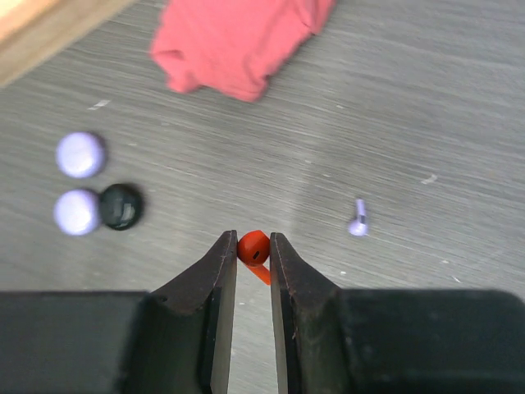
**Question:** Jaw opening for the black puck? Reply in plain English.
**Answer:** About 4.6 centimetres, judging by the image.

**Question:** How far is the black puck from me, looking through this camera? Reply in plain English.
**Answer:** Estimated at 32.4 centimetres.

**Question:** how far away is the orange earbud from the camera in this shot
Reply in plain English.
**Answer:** Maybe 14.3 centimetres.

